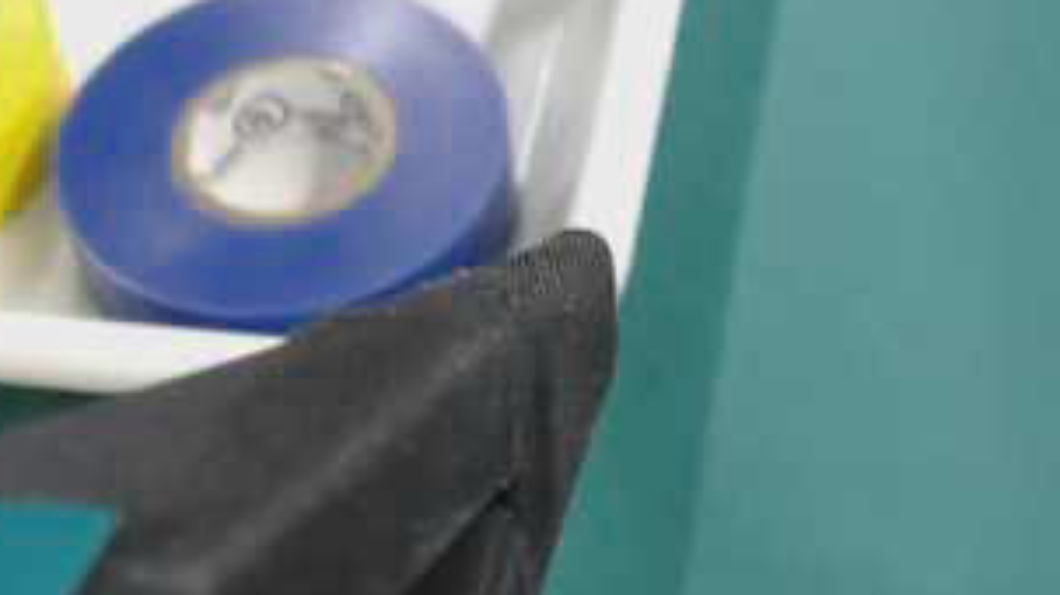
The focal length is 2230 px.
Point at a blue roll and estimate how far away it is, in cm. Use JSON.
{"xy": [288, 155], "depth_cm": 38.0}
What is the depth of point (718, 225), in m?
0.395
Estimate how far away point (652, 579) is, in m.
0.349
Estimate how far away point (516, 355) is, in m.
0.137
